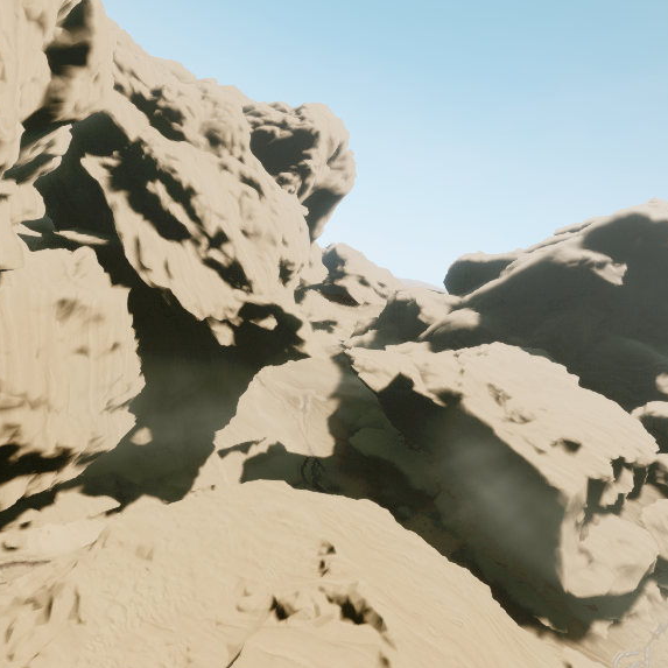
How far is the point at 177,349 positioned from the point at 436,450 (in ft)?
108

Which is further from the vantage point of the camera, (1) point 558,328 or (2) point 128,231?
(1) point 558,328

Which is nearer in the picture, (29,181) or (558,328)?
(29,181)

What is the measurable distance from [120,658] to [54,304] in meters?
20.6

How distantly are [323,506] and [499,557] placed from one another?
20.6 meters

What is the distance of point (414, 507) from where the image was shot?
45167 millimetres

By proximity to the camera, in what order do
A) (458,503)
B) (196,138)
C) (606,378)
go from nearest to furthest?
(458,503)
(196,138)
(606,378)

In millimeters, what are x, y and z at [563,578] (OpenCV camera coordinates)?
(19860, 21182, 31334)

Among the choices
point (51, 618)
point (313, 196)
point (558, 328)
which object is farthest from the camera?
point (313, 196)

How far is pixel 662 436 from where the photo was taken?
154 ft

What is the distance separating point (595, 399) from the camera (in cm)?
4781

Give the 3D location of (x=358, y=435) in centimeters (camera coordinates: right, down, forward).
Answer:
(367, 1515, 5511)

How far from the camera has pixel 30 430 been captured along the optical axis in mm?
23492

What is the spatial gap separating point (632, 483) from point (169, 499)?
156 ft

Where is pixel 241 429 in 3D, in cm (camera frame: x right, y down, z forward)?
(-1248, 1303, 5054)

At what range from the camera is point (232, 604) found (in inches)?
687

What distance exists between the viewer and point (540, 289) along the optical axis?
6803 cm

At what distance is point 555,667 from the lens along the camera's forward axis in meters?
23.6

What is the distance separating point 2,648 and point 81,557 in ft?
13.9

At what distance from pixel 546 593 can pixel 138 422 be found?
40.4 m

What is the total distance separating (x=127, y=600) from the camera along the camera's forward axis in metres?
17.2

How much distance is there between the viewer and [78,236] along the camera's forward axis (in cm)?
3655

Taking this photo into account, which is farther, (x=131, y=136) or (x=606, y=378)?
(x=606, y=378)
